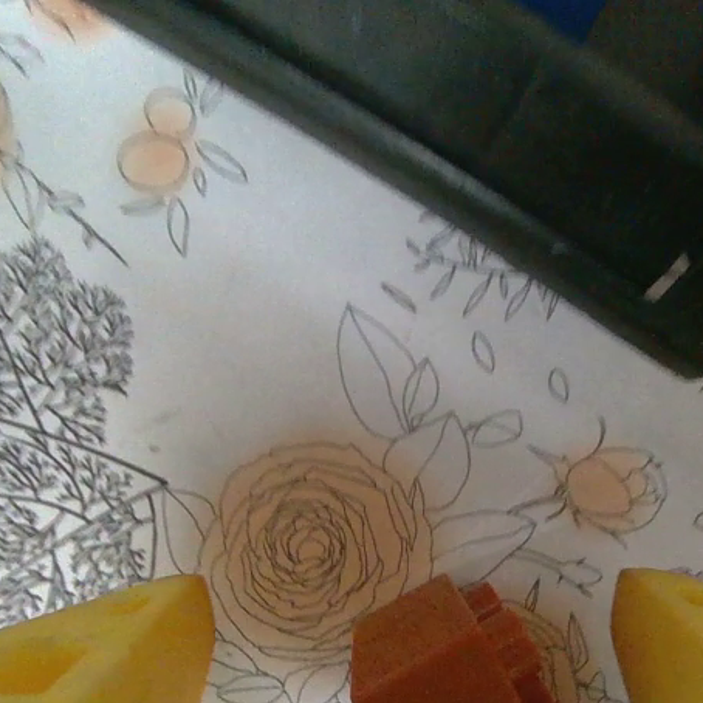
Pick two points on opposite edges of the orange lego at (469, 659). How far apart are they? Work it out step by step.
True span ≈ 2.7 cm
Endpoints: (353, 659), (539, 659)
Apparent span = 539 - 353 = 186 px
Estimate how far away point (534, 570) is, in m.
0.111
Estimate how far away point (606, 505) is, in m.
0.113
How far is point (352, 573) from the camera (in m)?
0.108
